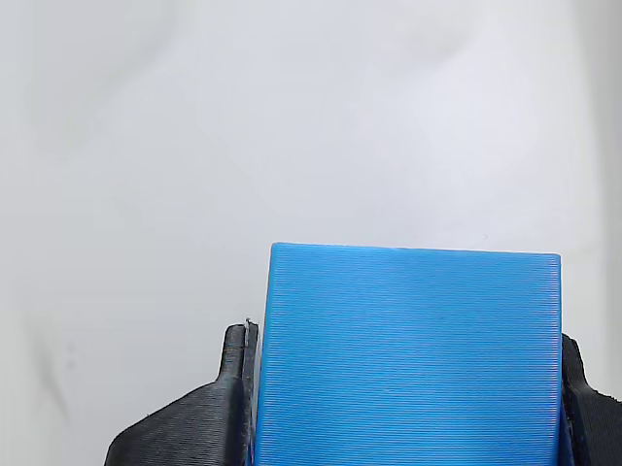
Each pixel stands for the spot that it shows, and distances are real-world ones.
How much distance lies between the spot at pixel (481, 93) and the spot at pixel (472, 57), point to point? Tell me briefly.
Roughly 0.4 inches in a straight line.
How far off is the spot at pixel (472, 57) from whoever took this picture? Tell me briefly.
I'd say 6.9 inches.
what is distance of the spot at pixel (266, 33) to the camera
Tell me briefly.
7.1 inches.
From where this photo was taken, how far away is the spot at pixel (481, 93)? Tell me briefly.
6.8 inches or so.
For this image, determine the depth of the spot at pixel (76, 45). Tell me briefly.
Around 7.1 inches.
